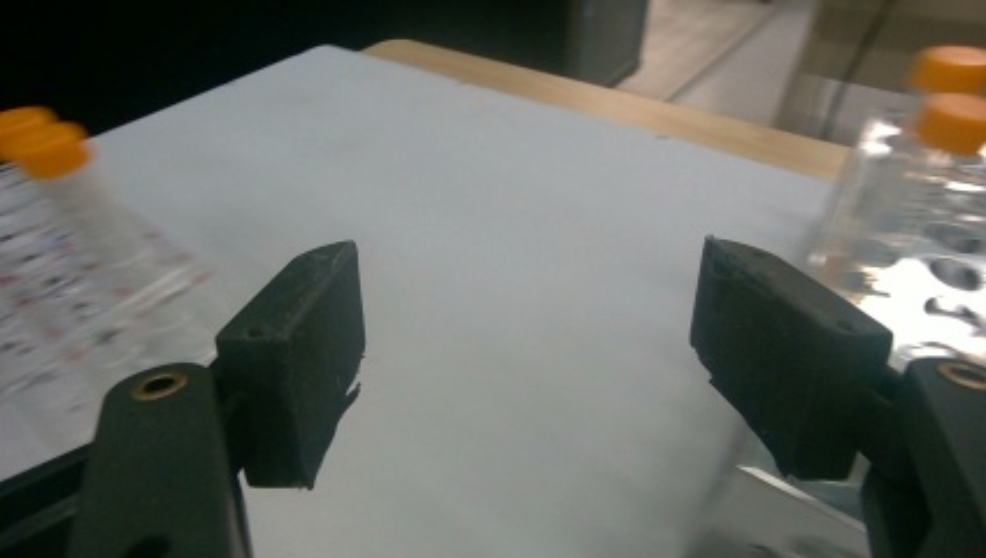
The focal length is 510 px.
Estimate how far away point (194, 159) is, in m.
0.395
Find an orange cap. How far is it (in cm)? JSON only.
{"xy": [949, 124], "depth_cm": 14.6}
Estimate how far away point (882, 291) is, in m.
0.171
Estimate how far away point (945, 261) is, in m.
0.180
